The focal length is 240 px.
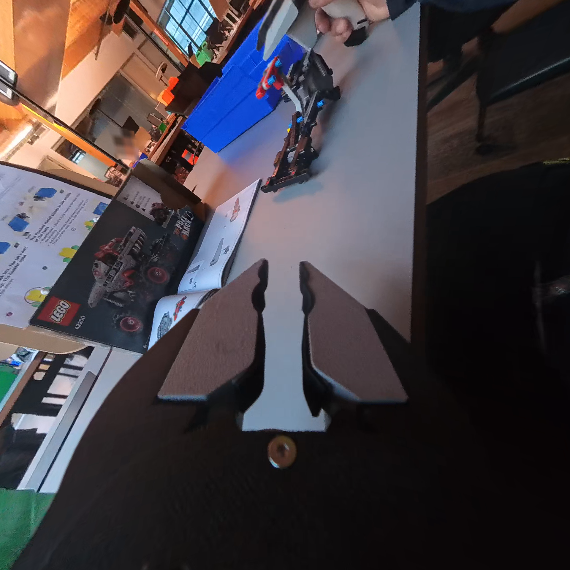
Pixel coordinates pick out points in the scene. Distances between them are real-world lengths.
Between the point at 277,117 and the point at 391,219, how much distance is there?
41.6 centimetres

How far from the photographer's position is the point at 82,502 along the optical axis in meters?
0.05

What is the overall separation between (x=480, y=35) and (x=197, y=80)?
8.451 feet

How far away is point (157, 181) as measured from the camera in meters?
0.48

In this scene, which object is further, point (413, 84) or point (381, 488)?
point (413, 84)

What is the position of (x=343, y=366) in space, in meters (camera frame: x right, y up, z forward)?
(0.018, -0.025, 0.072)

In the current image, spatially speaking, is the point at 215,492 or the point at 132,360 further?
the point at 132,360

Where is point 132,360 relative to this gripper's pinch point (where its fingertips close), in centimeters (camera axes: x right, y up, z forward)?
(-25.7, -14.3, 25.1)

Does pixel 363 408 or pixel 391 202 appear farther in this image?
pixel 391 202

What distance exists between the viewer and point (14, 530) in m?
0.22

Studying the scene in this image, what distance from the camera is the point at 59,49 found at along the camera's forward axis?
3839 millimetres

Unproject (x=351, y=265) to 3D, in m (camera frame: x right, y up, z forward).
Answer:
(0.051, 0.015, 0.185)

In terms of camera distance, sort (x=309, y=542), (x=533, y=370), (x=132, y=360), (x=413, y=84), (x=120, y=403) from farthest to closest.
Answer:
(x=132, y=360)
(x=413, y=84)
(x=533, y=370)
(x=120, y=403)
(x=309, y=542)

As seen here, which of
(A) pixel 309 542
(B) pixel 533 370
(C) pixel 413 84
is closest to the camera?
(A) pixel 309 542

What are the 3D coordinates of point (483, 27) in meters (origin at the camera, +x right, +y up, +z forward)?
(0.674, 0.874, 0.812)

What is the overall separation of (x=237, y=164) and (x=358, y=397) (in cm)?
54.8

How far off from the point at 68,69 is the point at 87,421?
742.8 cm

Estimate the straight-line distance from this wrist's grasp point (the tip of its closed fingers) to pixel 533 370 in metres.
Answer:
0.19

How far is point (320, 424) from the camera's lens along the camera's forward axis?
0.15m

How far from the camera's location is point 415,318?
0.14 meters

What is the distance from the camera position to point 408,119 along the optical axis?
0.22m

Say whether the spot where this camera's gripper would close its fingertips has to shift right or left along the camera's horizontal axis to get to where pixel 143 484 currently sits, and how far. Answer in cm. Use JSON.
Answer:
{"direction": "left", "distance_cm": 2.6}

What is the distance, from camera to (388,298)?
15.3 centimetres

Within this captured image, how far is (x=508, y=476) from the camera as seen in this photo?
0.14m

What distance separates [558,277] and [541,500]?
161mm

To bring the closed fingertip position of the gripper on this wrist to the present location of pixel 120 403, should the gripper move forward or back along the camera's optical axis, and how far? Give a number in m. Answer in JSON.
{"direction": "back", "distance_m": 0.090}

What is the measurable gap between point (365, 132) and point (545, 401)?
0.27m
